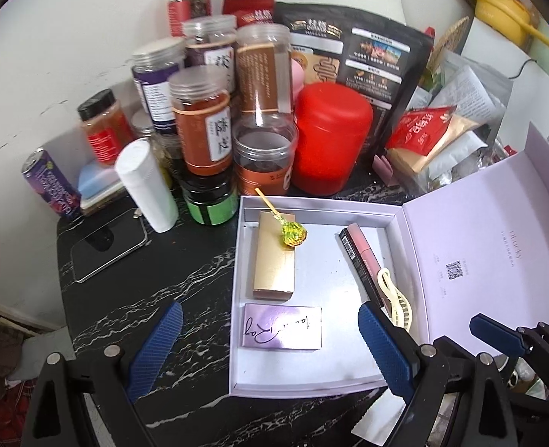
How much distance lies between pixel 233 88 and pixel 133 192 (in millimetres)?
167

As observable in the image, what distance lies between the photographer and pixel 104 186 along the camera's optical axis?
294mm

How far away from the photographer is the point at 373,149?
374mm

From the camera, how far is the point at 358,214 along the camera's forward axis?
305mm

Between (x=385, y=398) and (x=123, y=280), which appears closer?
(x=385, y=398)

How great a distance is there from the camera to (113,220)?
306 millimetres

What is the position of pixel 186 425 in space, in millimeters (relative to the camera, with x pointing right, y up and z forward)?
(-101, -232, 179)

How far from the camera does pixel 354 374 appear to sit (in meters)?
0.225

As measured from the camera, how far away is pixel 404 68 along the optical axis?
241 mm

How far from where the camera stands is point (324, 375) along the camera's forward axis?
0.224 metres

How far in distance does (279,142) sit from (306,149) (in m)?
0.051

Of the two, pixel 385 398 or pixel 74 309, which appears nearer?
pixel 385 398

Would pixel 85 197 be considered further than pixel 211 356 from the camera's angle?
Yes

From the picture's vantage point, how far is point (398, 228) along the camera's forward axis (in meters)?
0.295

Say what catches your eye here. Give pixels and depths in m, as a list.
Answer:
- open lilac gift box (390, 222): 0.315 m
- lollipop (294, 235): 0.247 m
- cluttered black marble worktop (162, 282): 0.271 m
- red canister (329, 134): 0.258 m
- gold carton (275, 260): 0.255 m
- purple card box (283, 327): 0.237 m

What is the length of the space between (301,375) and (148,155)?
0.296 metres

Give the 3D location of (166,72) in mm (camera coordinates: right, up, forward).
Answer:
(-108, 156, 184)

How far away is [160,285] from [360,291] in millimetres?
260
